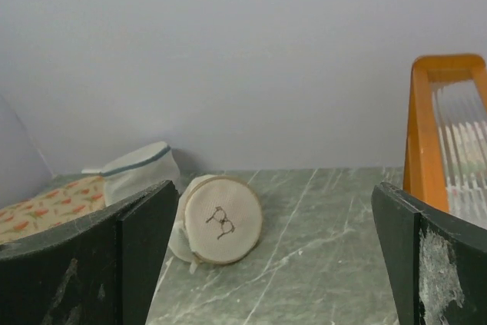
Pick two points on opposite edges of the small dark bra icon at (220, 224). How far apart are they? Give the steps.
Actual span ≈ 4.6 cm
Endpoints: (213, 213), (227, 233)
Apparent span = √((227 - 213)² + (233 - 213)²) = 24 px
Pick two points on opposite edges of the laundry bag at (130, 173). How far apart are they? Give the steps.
Actual span ≈ 15.4 cm
Endpoints: (105, 179), (176, 165)
Apparent span = √((176 - 105)² + (179 - 165)²) = 72 px
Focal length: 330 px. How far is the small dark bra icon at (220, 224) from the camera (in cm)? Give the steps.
Depth = focal length × actual span / apparent span = 330 × 4.6 / 24 = 63.2 cm
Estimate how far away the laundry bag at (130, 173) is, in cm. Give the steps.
Depth = focal length × actual span / apparent span = 330 × 15.4 / 72 = 70.6 cm
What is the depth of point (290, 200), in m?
0.76
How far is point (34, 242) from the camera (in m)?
0.08
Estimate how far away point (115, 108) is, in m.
0.84
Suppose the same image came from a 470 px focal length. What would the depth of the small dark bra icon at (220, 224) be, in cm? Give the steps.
Depth = focal length × actual span / apparent span = 470 × 4.6 / 24 = 90.1 cm
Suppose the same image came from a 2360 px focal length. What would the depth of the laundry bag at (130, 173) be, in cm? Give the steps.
Depth = focal length × actual span / apparent span = 2360 × 15.4 / 72 = 504.8 cm
